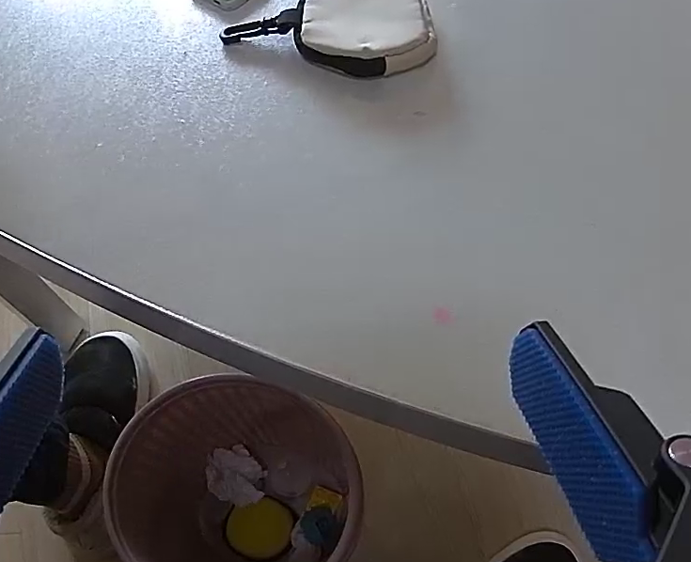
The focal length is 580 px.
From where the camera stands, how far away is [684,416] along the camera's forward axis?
0.687 feet

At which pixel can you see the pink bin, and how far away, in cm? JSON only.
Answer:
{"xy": [133, 507], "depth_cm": 46.5}

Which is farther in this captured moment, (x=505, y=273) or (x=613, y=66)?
(x=613, y=66)

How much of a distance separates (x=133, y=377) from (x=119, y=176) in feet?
1.47

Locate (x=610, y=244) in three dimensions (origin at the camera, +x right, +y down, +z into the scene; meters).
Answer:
(0.122, -0.012, 0.247)

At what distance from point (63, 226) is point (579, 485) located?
26.4cm

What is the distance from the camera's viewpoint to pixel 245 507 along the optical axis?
0.60 m

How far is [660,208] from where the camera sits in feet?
0.83

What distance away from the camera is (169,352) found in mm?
716

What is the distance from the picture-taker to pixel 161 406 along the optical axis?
0.47 m

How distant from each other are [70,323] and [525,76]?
0.65m

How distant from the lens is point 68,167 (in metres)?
0.28

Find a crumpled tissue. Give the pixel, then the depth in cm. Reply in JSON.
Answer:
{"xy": [237, 475], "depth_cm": 61.1}

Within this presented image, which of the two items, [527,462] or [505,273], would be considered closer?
[527,462]

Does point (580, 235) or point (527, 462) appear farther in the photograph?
point (580, 235)

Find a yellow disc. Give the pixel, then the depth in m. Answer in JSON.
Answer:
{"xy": [256, 528], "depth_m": 0.585}

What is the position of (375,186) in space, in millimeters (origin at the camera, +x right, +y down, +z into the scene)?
(14, -44, 268)

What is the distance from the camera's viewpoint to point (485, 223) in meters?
0.26

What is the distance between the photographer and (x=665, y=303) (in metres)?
0.23

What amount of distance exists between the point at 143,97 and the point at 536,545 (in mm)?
574
